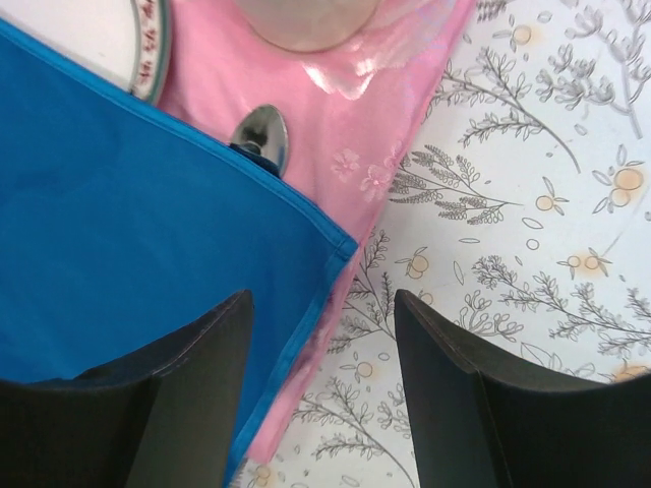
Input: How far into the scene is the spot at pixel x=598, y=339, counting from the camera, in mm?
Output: About 213 mm.
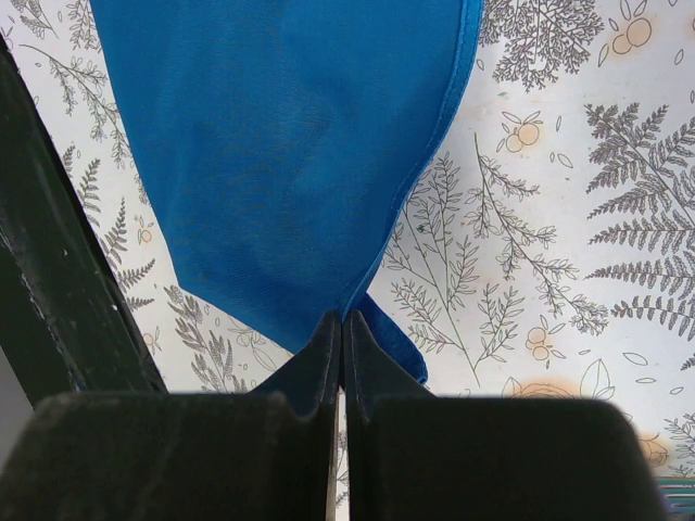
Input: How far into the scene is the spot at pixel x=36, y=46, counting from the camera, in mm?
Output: About 261 mm.
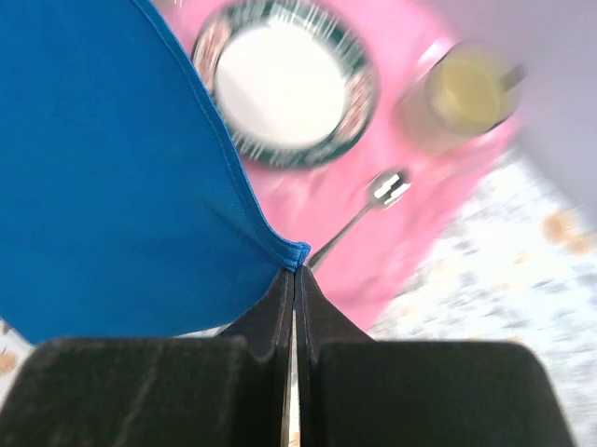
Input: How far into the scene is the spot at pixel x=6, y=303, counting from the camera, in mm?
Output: About 255 mm.
